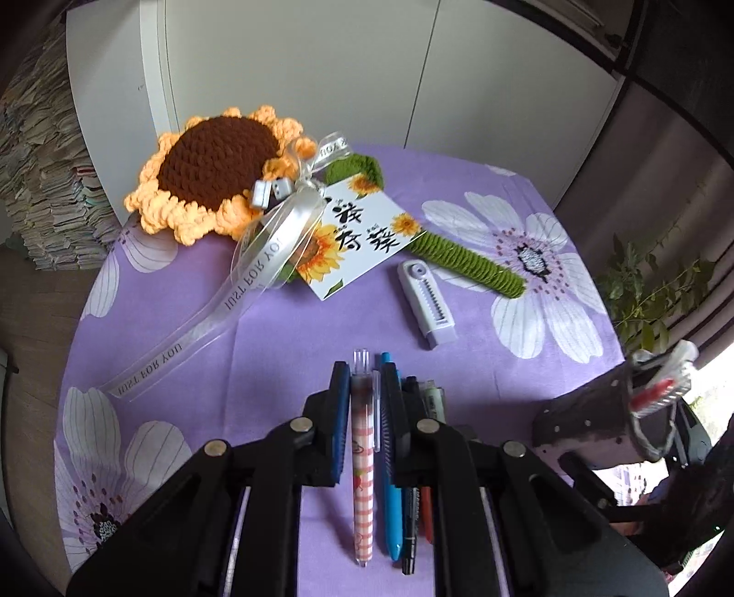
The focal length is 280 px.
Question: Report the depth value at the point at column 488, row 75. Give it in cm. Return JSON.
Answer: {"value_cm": 41.2}

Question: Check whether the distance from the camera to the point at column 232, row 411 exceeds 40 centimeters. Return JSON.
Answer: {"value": false}

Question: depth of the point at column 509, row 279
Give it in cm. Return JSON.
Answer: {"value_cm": 23.4}

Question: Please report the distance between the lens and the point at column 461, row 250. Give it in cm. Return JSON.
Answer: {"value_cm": 23.6}

